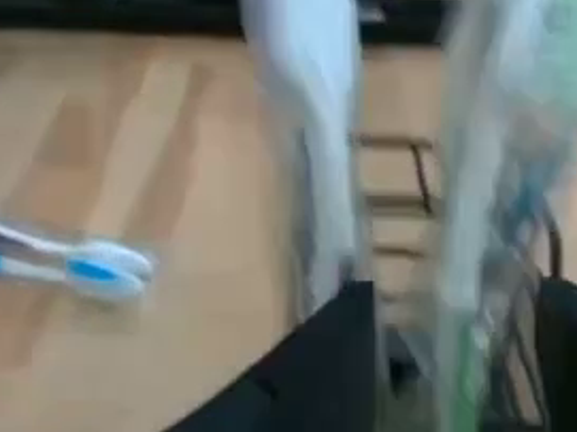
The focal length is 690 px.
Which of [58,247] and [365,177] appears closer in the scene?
[58,247]

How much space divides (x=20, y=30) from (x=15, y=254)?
10.55 inches

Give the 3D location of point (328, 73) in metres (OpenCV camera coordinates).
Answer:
(0.007, -0.023, 0.113)

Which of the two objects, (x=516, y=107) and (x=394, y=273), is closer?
(x=516, y=107)

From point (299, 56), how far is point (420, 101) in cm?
36.5

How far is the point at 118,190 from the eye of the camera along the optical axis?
14.72 inches

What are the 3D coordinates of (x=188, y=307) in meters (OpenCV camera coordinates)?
(-0.041, 0.038, 0.305)

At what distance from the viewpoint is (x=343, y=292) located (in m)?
0.099

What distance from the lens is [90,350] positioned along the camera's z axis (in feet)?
0.940

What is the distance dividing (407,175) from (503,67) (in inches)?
11.30

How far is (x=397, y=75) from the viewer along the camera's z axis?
496mm

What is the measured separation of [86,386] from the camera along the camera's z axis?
27.2cm

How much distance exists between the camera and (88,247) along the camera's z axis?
0.328 m

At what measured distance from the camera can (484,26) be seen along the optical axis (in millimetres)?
105

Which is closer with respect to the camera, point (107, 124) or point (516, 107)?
point (516, 107)

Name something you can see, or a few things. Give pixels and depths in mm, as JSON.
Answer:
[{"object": "green-tinted wrapped brush", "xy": [503, 141], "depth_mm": 105}]

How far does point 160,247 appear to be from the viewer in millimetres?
337

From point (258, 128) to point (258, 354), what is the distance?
182 mm
